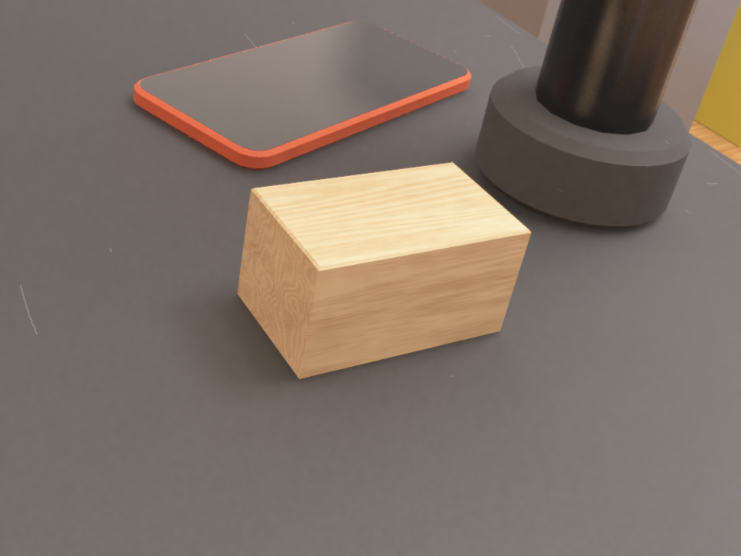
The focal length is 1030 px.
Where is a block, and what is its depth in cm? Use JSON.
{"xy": [377, 265], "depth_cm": 28.8}
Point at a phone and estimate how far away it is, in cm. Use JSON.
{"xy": [299, 92], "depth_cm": 44.2}
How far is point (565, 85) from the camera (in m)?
0.396
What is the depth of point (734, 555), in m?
0.273
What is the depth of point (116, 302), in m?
0.314
